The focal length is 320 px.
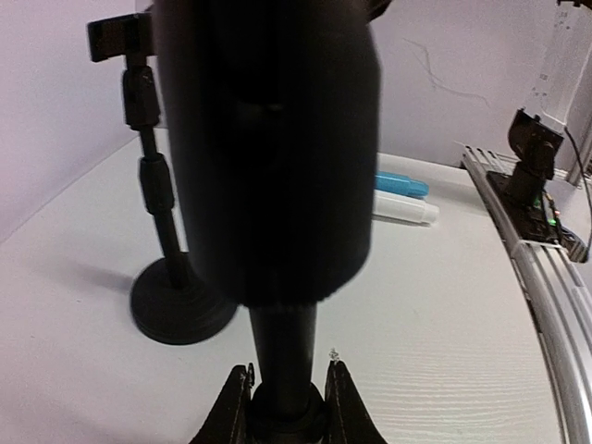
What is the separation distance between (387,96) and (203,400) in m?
0.58

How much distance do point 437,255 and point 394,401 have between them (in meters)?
0.20

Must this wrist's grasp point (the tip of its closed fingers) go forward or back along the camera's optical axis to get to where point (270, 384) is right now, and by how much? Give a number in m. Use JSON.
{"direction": "back", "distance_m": 0.026}

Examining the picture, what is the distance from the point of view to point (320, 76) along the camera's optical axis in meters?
0.03

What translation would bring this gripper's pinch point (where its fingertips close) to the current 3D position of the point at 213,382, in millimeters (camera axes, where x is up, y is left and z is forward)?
(-80, 59, 131)

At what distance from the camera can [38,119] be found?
0.40 m

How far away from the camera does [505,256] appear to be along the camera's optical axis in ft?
1.16

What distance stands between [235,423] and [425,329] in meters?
0.26

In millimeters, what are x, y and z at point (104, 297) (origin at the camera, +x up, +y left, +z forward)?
(-84, 192, 284)

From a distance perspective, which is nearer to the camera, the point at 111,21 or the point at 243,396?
the point at 243,396

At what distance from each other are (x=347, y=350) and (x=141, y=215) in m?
0.32

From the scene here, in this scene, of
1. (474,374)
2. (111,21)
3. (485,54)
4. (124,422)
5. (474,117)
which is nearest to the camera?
(111,21)

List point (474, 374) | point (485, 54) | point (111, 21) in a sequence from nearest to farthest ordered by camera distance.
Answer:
point (111, 21) < point (474, 374) < point (485, 54)

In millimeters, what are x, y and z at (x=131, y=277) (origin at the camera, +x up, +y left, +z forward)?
(-66, 169, 310)

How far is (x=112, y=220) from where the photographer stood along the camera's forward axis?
39.0cm

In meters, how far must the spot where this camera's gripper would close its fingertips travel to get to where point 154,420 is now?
0.17

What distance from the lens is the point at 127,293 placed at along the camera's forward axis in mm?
291

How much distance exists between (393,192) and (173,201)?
328 millimetres

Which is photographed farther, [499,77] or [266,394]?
[499,77]

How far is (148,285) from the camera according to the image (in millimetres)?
281

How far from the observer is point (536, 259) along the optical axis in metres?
0.33

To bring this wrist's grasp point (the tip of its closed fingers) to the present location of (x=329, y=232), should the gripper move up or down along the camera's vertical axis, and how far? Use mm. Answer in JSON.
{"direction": "up", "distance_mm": 51}

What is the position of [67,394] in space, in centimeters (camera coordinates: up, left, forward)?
(-15.1, 18.7, 19.3)

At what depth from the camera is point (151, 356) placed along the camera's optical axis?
0.24m

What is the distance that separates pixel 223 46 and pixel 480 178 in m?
0.60

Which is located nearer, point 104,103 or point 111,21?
point 111,21

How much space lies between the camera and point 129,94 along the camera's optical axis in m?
0.17
